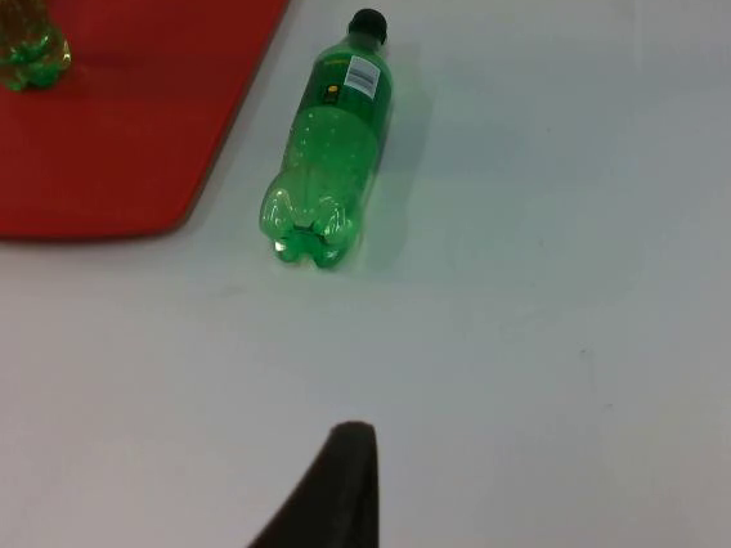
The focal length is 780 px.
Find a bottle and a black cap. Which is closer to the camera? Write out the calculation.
Bottle: pixel (313, 201), depth ≈ 48.3 cm
Black cap: pixel (370, 23), depth ≈ 62.3 cm
Compare the depths: 48.3 < 62.3
Closer: bottle
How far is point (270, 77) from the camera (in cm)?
64.3
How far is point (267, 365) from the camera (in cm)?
46.3
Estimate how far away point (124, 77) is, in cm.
64.5
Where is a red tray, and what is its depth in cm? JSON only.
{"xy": [167, 14], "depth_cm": 70.2}
